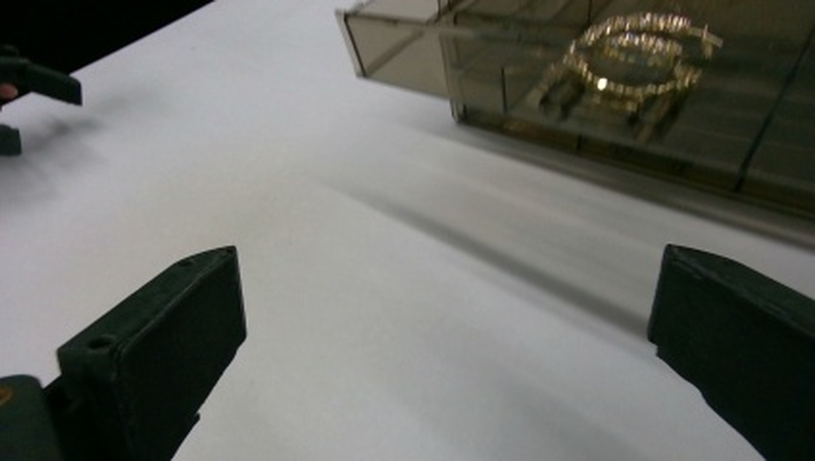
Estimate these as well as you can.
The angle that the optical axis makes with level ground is 46 degrees.
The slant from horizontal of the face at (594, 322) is 0 degrees.
